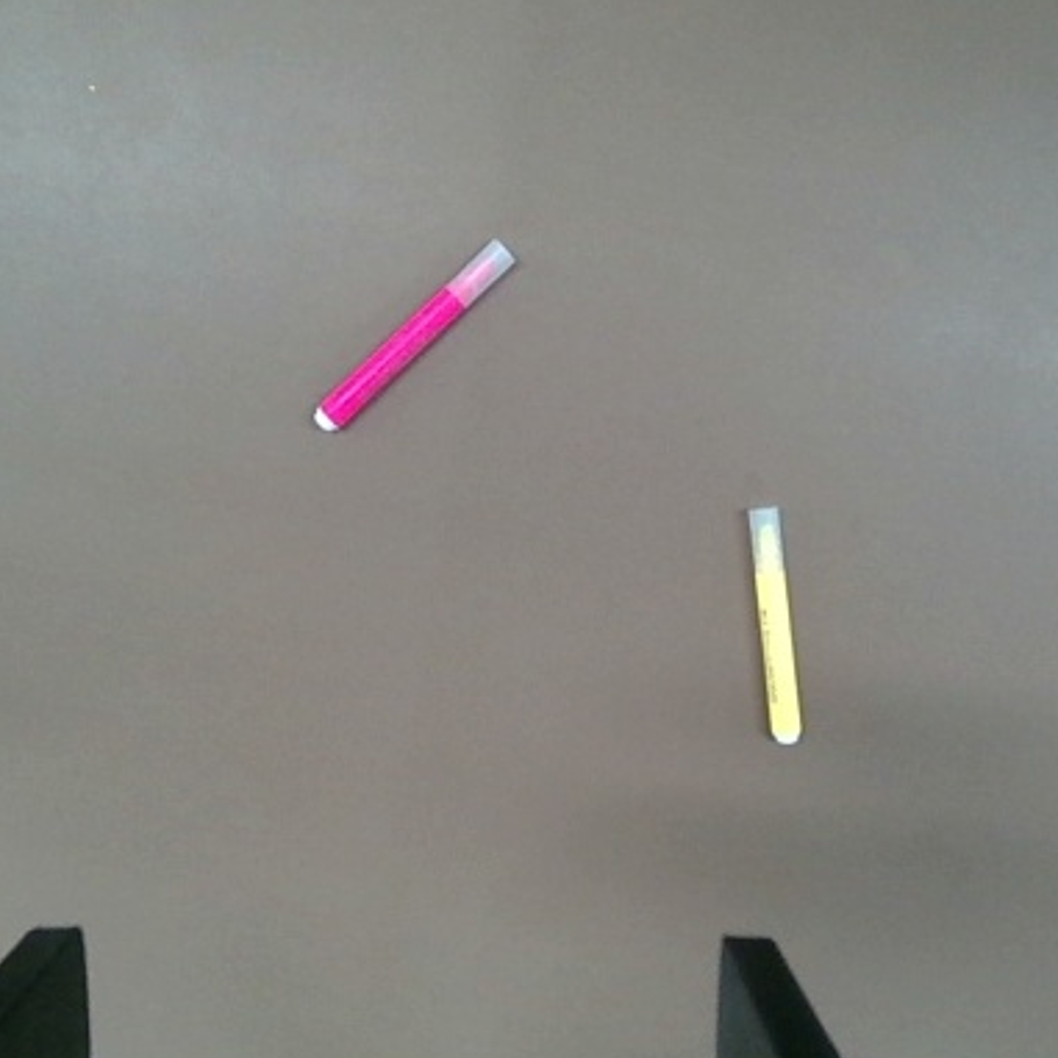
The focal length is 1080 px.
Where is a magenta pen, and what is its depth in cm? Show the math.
Position in the image: (481, 273)
Endpoints: (318, 427), (507, 247)
Apparent size = √((507 − 318)² + (427 − 247)²) = 261 px
True size ≈ 13.7 cm
Distance = focal length × true size / apparent size = 1080 × 13.7 / 261 = 56.7 cm
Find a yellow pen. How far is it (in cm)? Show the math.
Position in the image: (765, 520)
Endpoints: (764, 510), (787, 742)
Apparent size = √((787 − 764)² + (742 − 510)²) = 233 px
True size ≈ 13.1 cm
Distance = focal length × true size / apparent size = 1080 × 13.1 / 233 = 60.7 cm
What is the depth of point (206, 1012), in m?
0.641
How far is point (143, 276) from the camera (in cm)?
57.0
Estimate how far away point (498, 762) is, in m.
0.612
